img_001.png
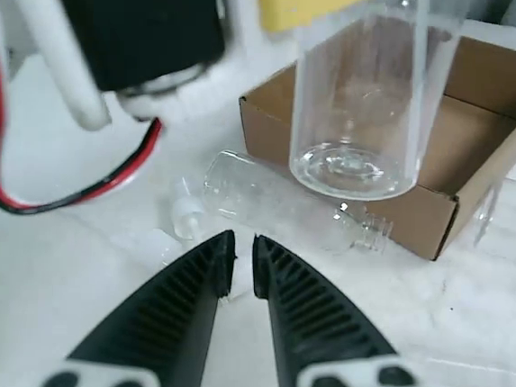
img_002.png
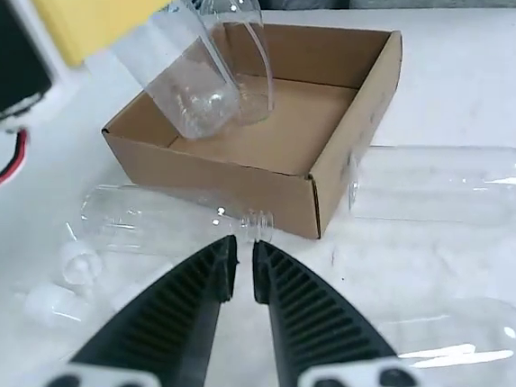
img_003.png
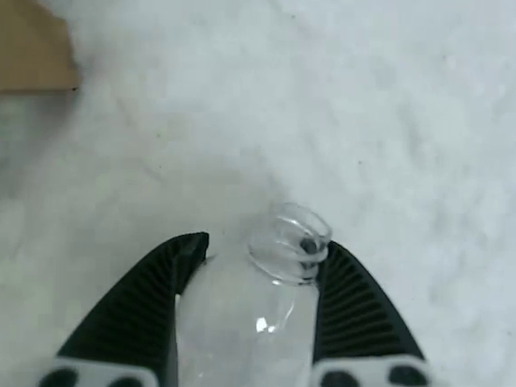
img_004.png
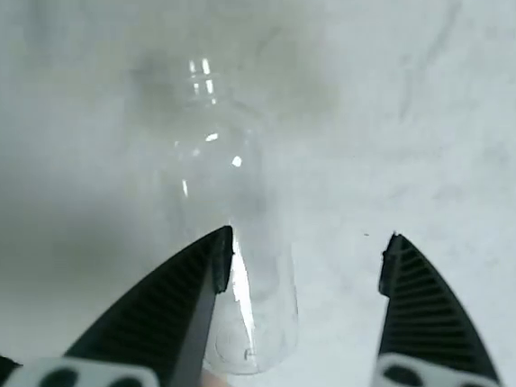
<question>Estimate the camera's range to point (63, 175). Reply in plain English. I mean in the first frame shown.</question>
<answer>The camera depth at point (63, 175) is 13.4 inches.</answer>
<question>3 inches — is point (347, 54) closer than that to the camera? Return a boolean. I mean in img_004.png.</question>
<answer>false</answer>
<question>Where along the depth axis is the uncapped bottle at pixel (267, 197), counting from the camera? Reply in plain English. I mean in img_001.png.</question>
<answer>The depth of the uncapped bottle at pixel (267, 197) is 11.7 inches.</answer>
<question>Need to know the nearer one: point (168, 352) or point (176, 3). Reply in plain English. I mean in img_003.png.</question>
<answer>For point (168, 352) versus point (176, 3), closer to the camera is point (168, 352).</answer>
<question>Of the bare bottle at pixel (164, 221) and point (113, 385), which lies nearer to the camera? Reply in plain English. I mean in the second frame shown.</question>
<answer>Of the bare bottle at pixel (164, 221) and point (113, 385), the one in front from the camera's view is point (113, 385).</answer>
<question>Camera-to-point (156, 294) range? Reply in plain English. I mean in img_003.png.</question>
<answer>Measured from the camera, point (156, 294) is 4.1 inches away.</answer>
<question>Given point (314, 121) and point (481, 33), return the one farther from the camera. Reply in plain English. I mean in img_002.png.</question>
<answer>Of point (314, 121) and point (481, 33), the one with the larger depth is point (481, 33).</answer>
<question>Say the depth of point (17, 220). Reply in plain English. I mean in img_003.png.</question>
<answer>Point (17, 220) has a depth from the camera of 6.3 inches.</answer>
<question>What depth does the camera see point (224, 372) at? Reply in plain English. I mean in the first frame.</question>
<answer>Point (224, 372) sits 8.2 inches from the camera.</answer>
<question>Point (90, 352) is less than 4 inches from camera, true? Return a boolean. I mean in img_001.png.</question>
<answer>true</answer>
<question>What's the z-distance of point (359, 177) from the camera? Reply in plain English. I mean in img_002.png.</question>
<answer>Point (359, 177) lies at roughly 10.7 inches from the camera.</answer>
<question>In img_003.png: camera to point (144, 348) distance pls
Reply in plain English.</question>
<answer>The estimated depth of point (144, 348) from the camera is 3.4 inches.</answer>
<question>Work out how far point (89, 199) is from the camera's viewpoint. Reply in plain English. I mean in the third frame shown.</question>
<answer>Relative to the camera, point (89, 199) sits at a depth of 6.1 inches.</answer>
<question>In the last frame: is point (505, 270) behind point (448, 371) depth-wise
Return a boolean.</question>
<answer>true</answer>
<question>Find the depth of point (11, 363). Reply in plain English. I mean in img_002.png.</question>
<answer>The estimated depth of point (11, 363) from the camera is 8.7 inches.</answer>
